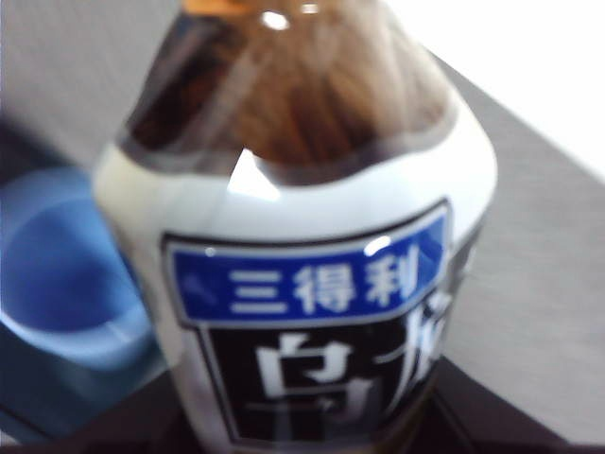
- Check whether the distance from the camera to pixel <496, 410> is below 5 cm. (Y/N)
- N
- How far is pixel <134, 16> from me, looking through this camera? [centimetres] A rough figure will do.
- 42 cm
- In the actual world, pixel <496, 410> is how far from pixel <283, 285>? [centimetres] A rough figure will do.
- 4 cm
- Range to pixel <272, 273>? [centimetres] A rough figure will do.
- 8 cm
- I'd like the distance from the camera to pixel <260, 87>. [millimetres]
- 139 mm
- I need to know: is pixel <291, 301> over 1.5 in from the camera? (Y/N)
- Y
